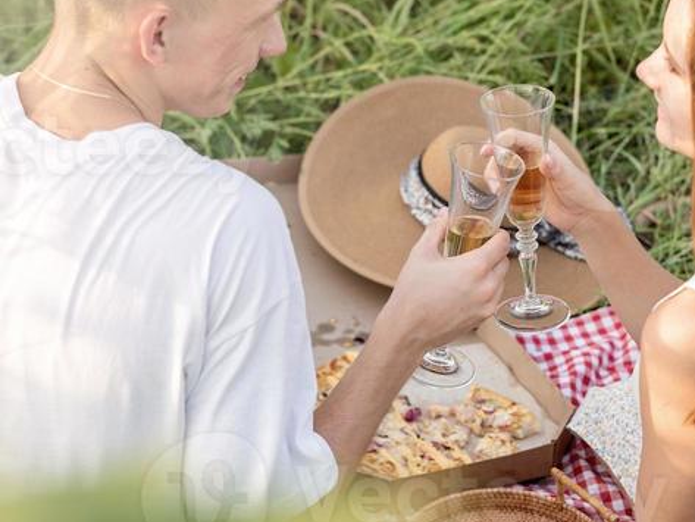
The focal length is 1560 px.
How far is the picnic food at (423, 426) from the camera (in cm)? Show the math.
Opposite edges: (317, 376), (538, 435)
True size ≈ 39.9 cm
Size in pixels = √((538 - 317)² + (435 - 376)²) = 229 px
Distance = focal length · true size / size in pixels = 1560 · 39.9 / 229 = 271.8 cm
